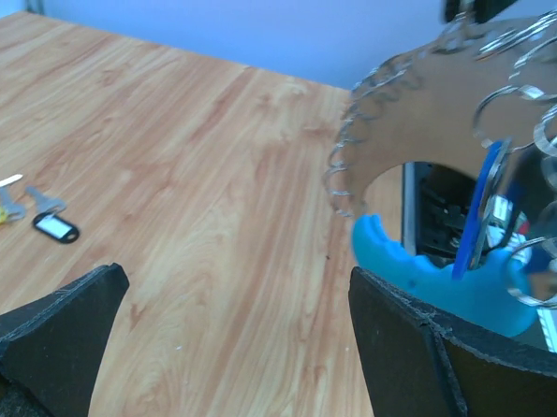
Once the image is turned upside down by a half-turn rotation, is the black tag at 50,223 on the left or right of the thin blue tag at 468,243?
right
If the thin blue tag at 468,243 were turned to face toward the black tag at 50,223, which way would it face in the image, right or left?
left
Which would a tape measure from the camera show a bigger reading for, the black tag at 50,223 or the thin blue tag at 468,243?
the black tag
